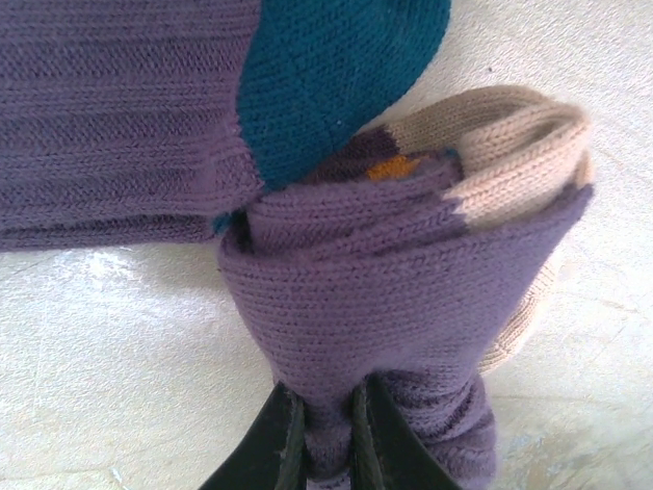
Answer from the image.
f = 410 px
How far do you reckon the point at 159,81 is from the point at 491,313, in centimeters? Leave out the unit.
8.0

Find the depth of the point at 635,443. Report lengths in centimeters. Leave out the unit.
20.5

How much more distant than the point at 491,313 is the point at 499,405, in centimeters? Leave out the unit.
7.9

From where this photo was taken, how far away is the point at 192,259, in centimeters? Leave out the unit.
10.5

